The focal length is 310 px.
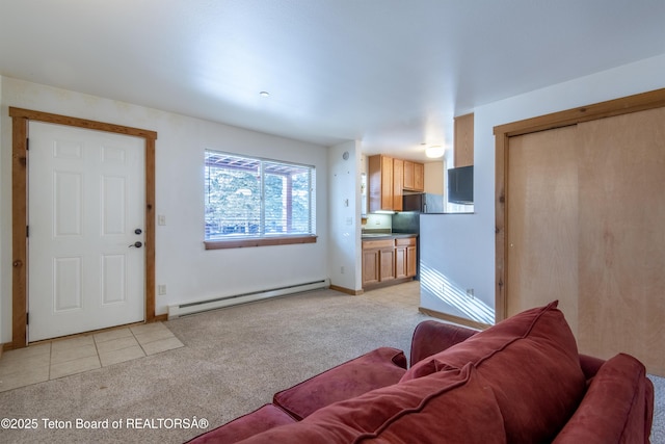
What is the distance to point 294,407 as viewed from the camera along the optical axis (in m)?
1.15

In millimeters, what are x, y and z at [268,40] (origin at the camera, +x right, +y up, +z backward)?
(-432, 1229, -2102)

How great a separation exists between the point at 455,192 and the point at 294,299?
2575mm

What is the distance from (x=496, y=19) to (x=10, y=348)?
453cm

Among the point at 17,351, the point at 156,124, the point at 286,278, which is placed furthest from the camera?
the point at 286,278

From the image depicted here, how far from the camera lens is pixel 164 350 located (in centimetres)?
272

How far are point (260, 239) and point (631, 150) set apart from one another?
3.93 meters

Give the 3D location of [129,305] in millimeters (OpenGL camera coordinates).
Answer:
(-2181, -893, -3338)

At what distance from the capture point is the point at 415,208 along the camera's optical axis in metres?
6.00

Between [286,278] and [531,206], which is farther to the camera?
[286,278]

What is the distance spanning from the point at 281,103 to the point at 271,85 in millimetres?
432

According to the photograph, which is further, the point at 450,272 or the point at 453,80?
the point at 450,272

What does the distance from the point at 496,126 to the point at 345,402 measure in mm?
3333

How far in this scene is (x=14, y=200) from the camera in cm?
272

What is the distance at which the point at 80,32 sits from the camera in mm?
2041

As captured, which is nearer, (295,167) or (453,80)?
(453,80)

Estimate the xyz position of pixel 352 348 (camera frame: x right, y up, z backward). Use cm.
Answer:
(18, -113, -278)

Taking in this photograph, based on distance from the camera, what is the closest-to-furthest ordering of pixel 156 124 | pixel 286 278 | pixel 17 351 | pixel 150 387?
1. pixel 150 387
2. pixel 17 351
3. pixel 156 124
4. pixel 286 278

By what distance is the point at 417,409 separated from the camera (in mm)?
541

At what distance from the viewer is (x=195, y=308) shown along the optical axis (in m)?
3.74

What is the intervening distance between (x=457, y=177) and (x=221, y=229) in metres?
2.98

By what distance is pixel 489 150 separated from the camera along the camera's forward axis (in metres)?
3.24

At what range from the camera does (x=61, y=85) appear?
2875mm
